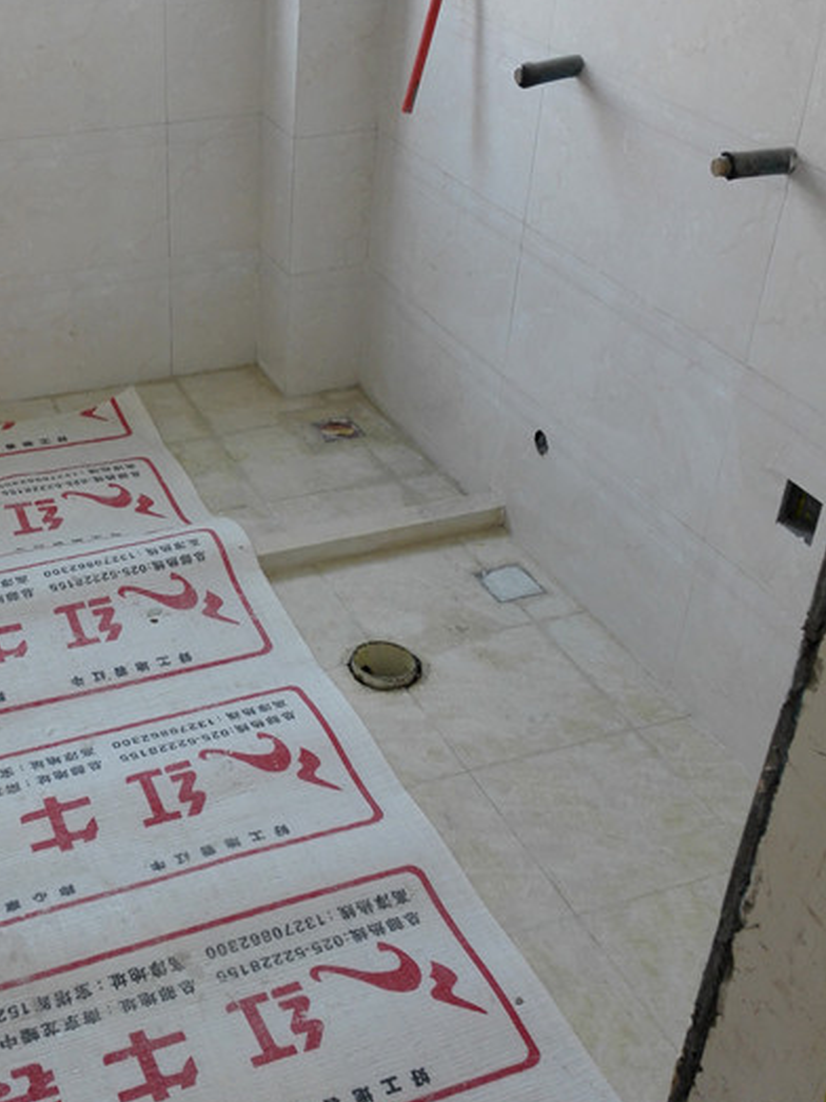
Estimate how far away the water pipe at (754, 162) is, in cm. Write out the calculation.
Opposite edges: (709, 168), (799, 162)
Real size ≈ 11.5 cm
Apparent size = √((799 − 709)² + (168 − 162)²) = 90 px
Focal length ≈ 1360 px
Distance from the camera = focal length × real size ÷ apparent size = 1360 × 11.5 ÷ 90 = 173.8 cm
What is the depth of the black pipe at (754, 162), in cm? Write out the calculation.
Opposite edges: (709, 168), (799, 162)
Real size ≈ 11.5 cm
Apparent size = √((799 − 709)² + (168 − 162)²) = 90 px
Distance from the camera = focal length × real size ÷ apparent size = 1360 × 11.5 ÷ 90 = 173.8 cm
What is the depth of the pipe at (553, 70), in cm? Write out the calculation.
Opposite edges: (513, 78), (585, 64)
Real size ≈ 11.5 cm
Apparent size = √((585 − 513)² + (78 − 64)²) = 73 px
Distance from the camera = focal length × real size ÷ apparent size = 1360 × 11.5 ÷ 73 = 214.2 cm
